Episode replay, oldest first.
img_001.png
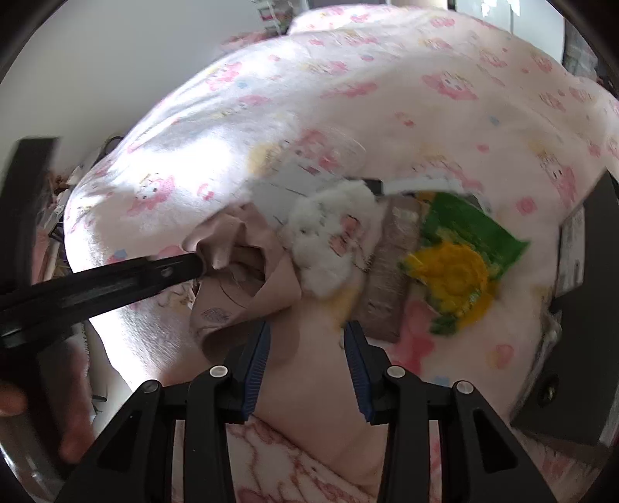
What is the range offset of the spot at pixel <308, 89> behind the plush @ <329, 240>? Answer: 0.12 m
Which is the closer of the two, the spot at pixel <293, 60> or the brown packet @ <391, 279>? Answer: the brown packet @ <391, 279>
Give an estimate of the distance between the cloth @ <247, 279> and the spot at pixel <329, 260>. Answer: 0.06 m
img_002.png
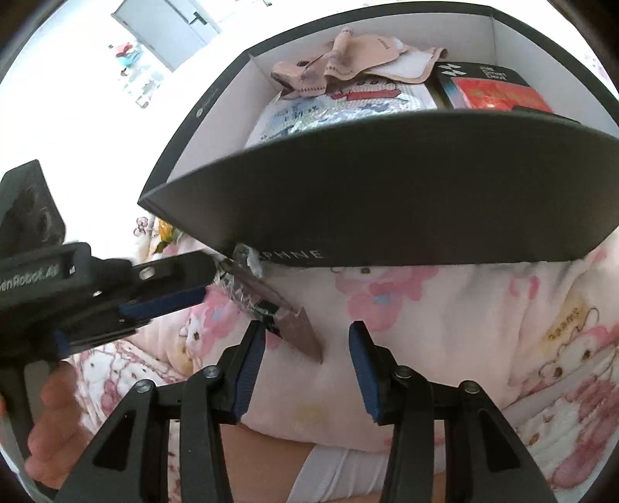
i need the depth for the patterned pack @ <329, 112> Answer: 0.17 m
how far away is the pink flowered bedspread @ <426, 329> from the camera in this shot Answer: 0.12 m
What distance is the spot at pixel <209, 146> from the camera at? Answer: 0.17 m
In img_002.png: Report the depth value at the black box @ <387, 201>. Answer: 0.09 m
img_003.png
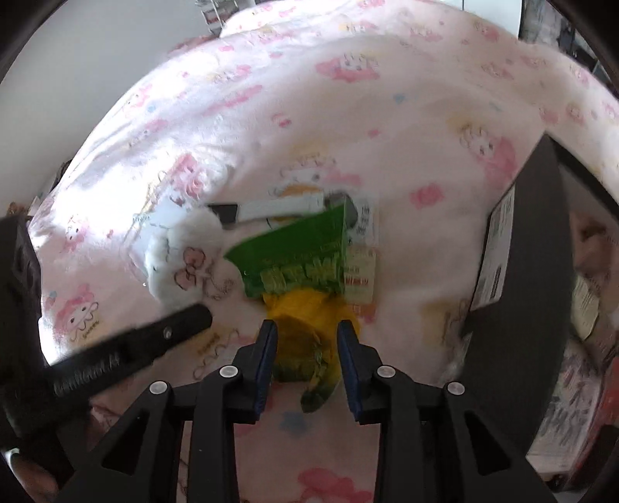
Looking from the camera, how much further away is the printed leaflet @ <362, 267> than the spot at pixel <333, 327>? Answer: 0.03 m
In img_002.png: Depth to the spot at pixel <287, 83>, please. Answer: 0.19 m
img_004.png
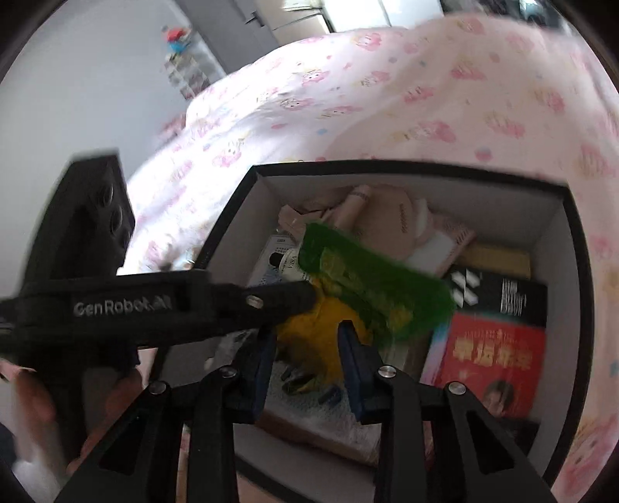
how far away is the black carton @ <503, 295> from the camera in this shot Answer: 0.14 m
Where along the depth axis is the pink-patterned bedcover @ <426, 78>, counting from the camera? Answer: 0.36 m
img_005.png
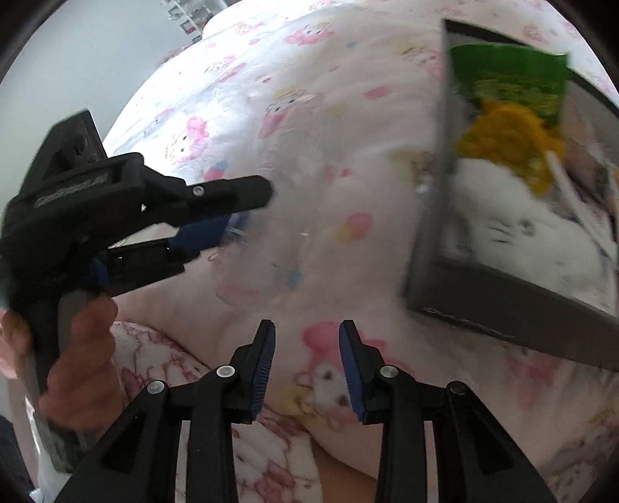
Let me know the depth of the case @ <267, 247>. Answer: 0.18 m
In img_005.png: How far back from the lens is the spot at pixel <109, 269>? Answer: 0.13 m
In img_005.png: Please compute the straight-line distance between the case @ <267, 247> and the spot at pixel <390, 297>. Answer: 0.10 m
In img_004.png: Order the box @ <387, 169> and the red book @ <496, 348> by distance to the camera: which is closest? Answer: the red book
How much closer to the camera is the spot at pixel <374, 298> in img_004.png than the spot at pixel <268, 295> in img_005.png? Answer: 0.05 m
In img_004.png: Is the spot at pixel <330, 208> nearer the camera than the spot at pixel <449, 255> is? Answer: nope
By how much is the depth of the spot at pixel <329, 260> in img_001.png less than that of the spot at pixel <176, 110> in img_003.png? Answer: 0.11 m
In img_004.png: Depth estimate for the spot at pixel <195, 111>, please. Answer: 0.88 m
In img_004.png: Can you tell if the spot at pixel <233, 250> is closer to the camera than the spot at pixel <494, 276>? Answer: nope
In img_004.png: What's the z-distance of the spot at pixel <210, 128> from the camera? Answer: 0.63 m
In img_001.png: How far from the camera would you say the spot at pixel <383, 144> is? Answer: 0.23 m
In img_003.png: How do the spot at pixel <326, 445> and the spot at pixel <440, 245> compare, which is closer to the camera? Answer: the spot at pixel <326, 445>
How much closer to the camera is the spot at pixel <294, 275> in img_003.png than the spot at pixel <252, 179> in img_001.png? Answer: 0.09 m
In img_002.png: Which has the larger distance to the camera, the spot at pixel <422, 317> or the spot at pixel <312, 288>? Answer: the spot at pixel <312, 288>
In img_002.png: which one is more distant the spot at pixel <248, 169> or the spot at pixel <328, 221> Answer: the spot at pixel <328, 221>
